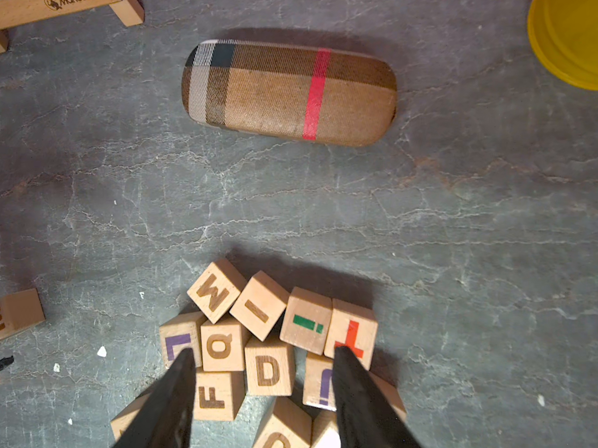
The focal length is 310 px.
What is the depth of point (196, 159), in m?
0.266
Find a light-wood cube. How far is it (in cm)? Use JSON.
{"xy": [283, 440], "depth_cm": 20.4}
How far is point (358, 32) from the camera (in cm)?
24.5
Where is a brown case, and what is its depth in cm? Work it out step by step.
Location: (289, 91)
Endpoints: (182, 78), (395, 104)
Size in pixels = sqrt((395 - 182)^2 + (104 - 78)^2) = 215 px
Real size: about 15.9 cm
Distance = focal length * real size / size in pixels = 310 * 15.9 / 215 = 22.9 cm
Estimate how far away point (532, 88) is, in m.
0.216
